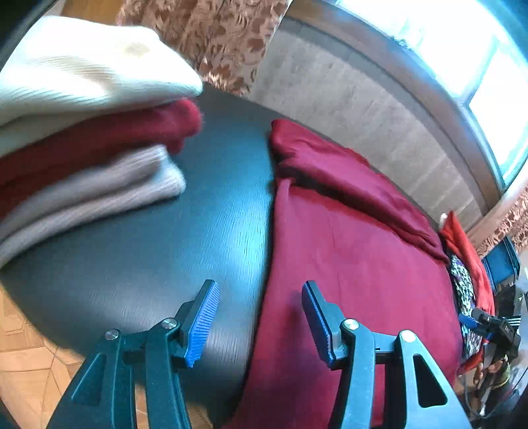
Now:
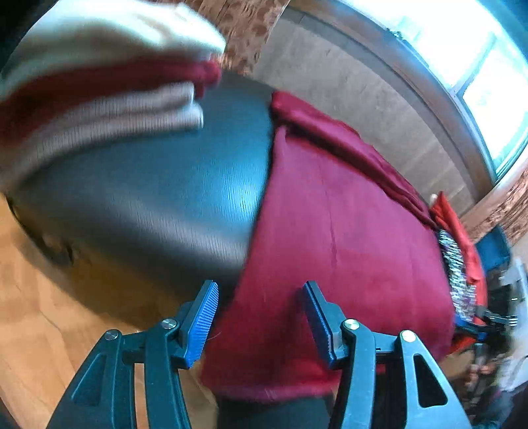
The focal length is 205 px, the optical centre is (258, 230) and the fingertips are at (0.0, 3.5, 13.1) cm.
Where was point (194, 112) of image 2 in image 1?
[169, 177]
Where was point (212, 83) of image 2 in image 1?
[191, 134]
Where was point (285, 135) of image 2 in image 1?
[287, 188]
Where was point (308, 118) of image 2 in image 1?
[313, 159]
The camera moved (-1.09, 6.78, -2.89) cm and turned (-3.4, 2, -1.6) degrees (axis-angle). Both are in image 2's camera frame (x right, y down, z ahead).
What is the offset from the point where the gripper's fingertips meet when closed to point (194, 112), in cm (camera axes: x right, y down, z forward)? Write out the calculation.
Same point in image 1: (169, 177)
Lens distortion: too large to triangulate
Depth ≈ 17.6 cm
Right of the camera ≈ -6.6 cm
Down from the camera ≈ -12.1 cm
Offset = (right, down, depth) - fingertips = (-6.6, -12.1, 17.6) - (0.0, 3.5, 13.1) = (-6.6, -15.6, 4.5) cm
Would the fingertips close on that exact spot? no
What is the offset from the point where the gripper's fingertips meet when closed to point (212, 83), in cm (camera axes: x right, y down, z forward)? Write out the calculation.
Same point in image 1: (191, 134)
Lens distortion: too large to triangulate
Depth ≈ 17.9 cm
Right of the camera ≈ -5.1 cm
Down from the camera ≈ -16.3 cm
Offset = (right, down, depth) - fingertips = (-5.1, -16.3, 17.9) - (0.0, 3.5, 13.1) = (-5.1, -19.8, 4.8) cm
Would the fingertips close on that exact spot? no
